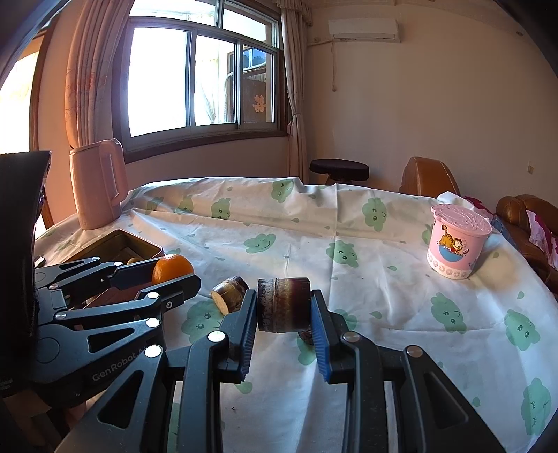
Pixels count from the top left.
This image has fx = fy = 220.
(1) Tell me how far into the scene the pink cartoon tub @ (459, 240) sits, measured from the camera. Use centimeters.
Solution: Roughly 20.6 cm from the viewpoint.
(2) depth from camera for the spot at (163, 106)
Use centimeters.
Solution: About 108.4 cm.
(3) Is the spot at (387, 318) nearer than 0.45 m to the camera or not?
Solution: Yes
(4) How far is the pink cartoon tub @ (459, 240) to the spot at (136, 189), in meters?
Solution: They're about 0.699 m apart.
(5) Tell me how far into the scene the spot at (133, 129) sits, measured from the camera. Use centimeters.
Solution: Approximately 96.4 cm.
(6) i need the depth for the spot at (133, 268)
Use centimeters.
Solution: The depth is 13.6 cm.
